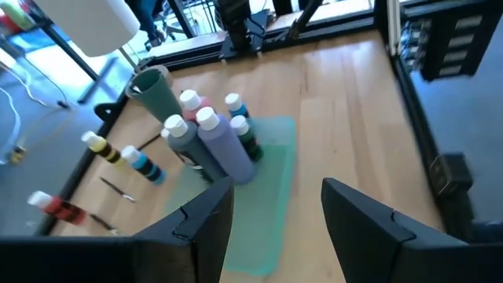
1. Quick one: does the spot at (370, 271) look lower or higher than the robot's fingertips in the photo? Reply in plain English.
In the photo, the spot at (370, 271) appears lower than the robot's fingertips.
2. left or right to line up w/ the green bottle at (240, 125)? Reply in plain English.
Left, that's it.
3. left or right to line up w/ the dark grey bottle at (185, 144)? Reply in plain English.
Left, that's it.
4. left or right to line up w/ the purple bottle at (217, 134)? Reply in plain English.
Left, that's it.
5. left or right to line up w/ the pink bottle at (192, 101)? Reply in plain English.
Left, that's it.
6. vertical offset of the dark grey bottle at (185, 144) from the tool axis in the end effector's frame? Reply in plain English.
It's 0.073 m down in the gripper's frame.
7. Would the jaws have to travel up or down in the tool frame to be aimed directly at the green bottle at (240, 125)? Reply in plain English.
To aim directly at the green bottle at (240, 125), the end effector must shift, in its own frame, down.
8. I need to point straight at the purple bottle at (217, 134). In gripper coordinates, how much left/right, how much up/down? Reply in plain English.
The gripper should go 0.063 m left and 0.056 m down.
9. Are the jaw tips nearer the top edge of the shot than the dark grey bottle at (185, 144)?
No.
